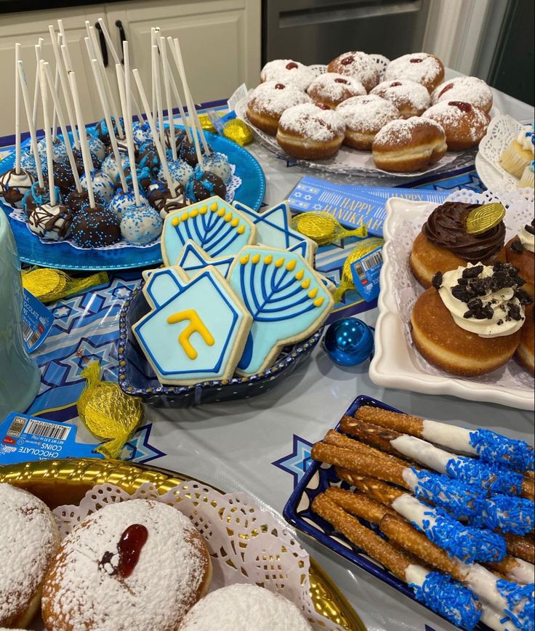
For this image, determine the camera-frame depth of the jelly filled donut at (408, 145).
It's 70.8 cm away.
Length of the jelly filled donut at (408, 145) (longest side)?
Estimated 7.8 cm.
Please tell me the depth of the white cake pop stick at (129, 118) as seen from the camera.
It's roughly 58.5 cm from the lens.
